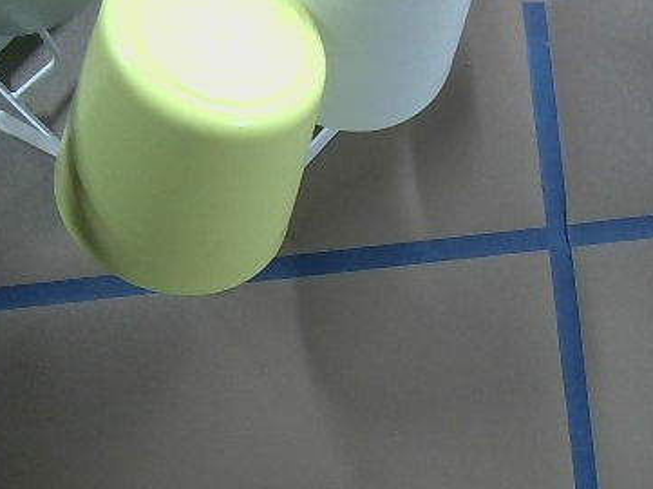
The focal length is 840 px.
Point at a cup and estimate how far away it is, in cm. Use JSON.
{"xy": [201, 78], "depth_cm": 20.6}
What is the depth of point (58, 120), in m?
0.36
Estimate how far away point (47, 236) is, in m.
0.36
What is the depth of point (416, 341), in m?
0.36
